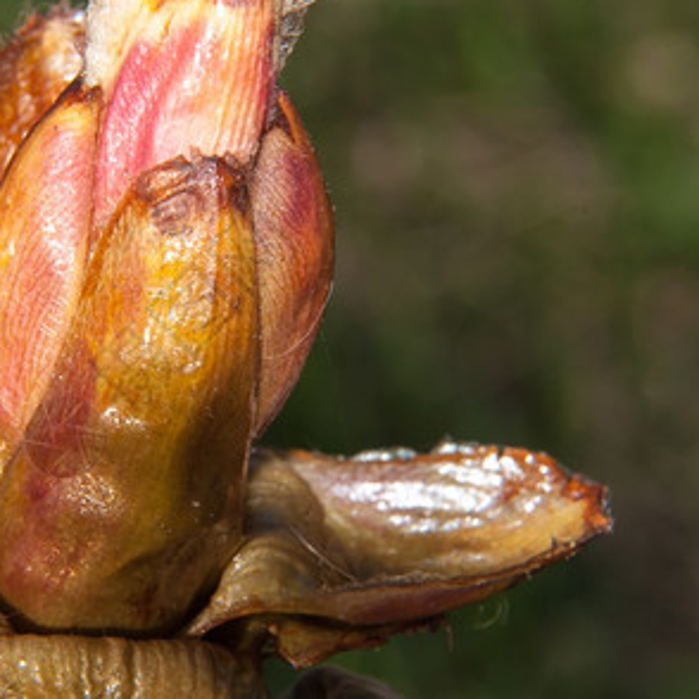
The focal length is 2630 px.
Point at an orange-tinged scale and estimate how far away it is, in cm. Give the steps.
Position in the image: (139, 422)
Edge pixels: (77, 626), (215, 160)
Apparent size = √((215 − 77)² + (626 − 160)²) = 486 px
Actual size ≈ 1.7 cm
Depth = focal length × actual size / apparent size = 2630 × 1.7 / 486 = 9.2 cm
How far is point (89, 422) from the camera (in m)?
0.092
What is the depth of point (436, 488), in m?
0.108
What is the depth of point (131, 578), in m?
0.095
